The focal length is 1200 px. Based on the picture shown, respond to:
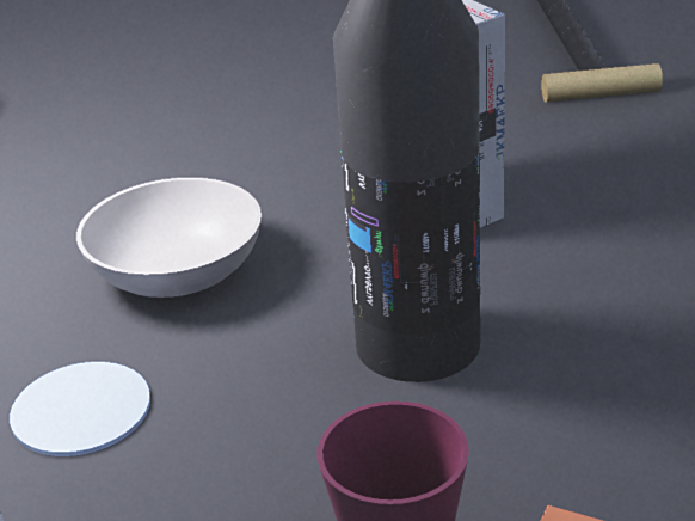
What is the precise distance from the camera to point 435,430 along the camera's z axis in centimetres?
67.3

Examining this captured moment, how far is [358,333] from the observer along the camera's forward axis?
32.46 inches

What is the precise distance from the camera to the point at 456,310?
790 millimetres

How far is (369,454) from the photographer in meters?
0.687

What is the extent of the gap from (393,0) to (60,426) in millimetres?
353

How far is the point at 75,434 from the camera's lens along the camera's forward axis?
0.783m

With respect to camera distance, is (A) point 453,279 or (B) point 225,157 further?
(B) point 225,157

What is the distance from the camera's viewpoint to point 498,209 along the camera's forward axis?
0.975 m

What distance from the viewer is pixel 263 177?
1.069 metres

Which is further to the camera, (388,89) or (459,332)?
(459,332)

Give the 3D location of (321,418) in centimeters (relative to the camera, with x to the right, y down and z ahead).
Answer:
(-1.7, 10.4, 78.7)

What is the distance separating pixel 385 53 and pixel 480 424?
0.814ft

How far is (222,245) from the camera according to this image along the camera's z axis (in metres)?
0.962

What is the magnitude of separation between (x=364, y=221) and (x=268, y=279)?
19.1 cm

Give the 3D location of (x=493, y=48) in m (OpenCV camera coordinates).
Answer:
(0.109, -0.158, 0.896)

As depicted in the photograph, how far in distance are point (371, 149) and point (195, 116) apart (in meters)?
0.493
